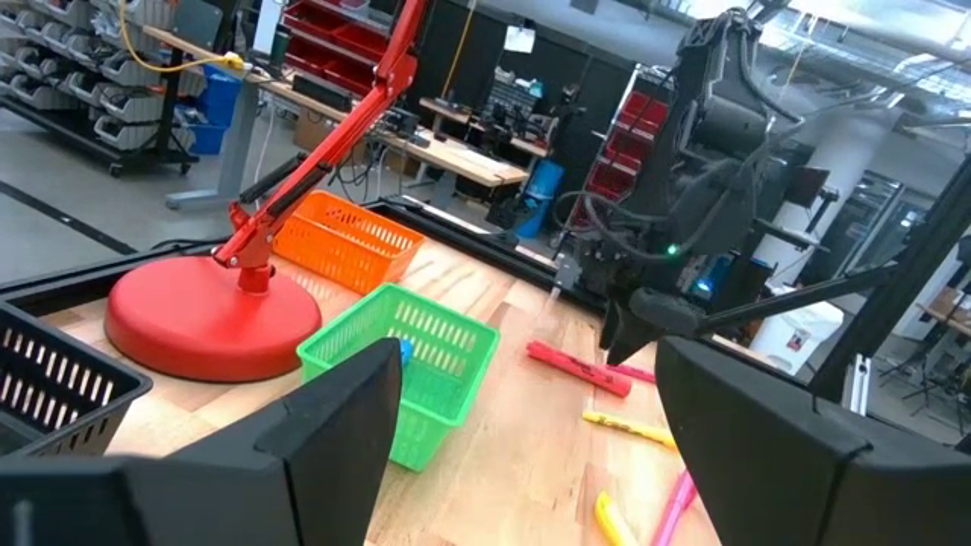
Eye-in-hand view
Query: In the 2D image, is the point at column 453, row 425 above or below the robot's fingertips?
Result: Below.
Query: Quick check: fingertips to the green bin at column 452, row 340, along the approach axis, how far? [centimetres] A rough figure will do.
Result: About 30 centimetres.
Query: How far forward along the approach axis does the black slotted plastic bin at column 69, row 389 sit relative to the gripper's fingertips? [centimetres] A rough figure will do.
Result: About 12 centimetres.
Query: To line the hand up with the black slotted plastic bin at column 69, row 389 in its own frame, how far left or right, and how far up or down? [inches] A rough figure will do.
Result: Left by 9 inches and down by 3 inches.
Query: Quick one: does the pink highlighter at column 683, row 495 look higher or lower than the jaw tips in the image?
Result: Lower.
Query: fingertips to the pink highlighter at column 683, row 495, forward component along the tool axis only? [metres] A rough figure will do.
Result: About 0.23 metres.
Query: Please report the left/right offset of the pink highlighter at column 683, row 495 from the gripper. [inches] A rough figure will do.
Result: Right by 6 inches.
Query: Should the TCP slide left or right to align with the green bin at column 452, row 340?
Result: Left.
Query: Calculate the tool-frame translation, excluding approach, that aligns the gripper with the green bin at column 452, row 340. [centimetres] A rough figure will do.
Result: Left by 4 centimetres and down by 15 centimetres.
